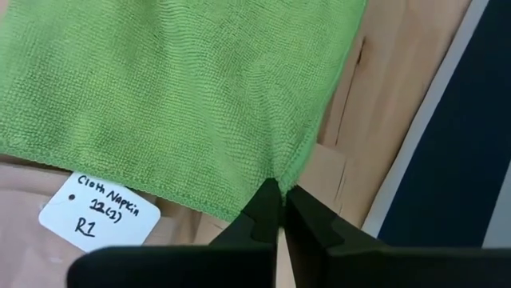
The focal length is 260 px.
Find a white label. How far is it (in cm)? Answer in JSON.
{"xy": [100, 212], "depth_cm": 13.2}
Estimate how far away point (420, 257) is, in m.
0.035
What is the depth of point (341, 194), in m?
0.201
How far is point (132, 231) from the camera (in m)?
0.134
